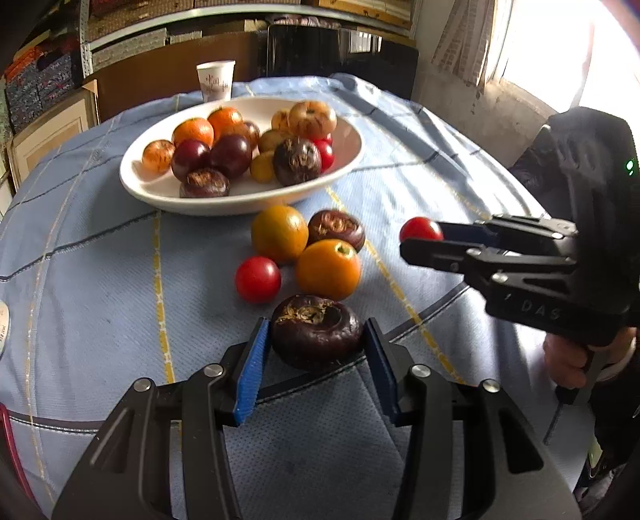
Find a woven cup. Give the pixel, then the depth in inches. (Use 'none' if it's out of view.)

none

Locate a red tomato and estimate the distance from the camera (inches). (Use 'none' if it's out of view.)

258,279, 5 inches

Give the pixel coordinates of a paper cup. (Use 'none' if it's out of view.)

216,82

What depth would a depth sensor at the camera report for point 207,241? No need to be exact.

7 inches

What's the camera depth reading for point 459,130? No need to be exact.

47 inches

